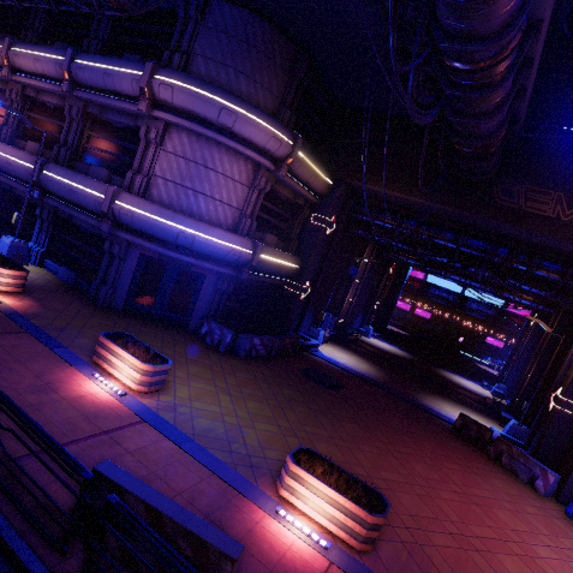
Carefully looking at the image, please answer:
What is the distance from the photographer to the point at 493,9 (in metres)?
7.88

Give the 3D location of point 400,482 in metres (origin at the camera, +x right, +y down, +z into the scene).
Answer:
(3.18, 5.50, 10.50)

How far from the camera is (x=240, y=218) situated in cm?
1641

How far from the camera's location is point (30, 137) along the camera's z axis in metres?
19.4

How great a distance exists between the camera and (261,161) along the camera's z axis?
51.0 feet

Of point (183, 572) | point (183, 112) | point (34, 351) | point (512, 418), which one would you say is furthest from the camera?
point (512, 418)

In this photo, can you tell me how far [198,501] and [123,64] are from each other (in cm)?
1550

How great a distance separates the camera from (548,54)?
1709cm

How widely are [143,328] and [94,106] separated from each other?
9993mm

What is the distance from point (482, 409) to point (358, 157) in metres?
17.1

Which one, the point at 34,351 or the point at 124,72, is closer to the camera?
the point at 34,351

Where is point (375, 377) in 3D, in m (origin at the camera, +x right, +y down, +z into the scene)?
(4.97, 5.17, 21.34)

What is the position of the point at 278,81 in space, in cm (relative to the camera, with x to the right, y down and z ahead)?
(-35, -809, 1566)

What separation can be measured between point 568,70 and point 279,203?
1342 centimetres

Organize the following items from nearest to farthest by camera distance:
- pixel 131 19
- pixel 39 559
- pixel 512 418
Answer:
pixel 39 559 → pixel 131 19 → pixel 512 418

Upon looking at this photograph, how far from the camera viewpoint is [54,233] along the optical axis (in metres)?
17.9

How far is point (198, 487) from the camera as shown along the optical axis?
287 inches

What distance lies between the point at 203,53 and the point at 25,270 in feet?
33.6

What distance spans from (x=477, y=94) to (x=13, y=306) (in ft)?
49.4

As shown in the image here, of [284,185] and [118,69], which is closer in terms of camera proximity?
[118,69]

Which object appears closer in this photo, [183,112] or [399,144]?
[183,112]

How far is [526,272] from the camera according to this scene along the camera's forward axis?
62.9 feet

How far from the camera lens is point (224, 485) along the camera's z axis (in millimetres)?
7585
